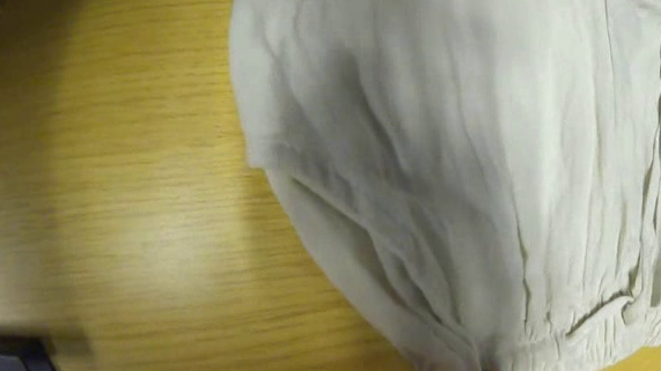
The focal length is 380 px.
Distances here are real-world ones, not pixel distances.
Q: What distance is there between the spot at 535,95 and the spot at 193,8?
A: Around 15.2 centimetres.
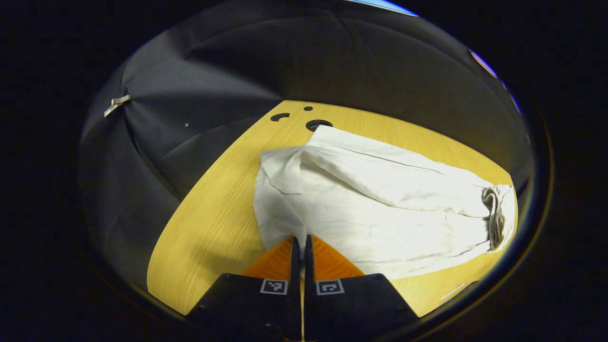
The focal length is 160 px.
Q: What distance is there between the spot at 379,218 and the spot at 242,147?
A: Around 25.3 centimetres.
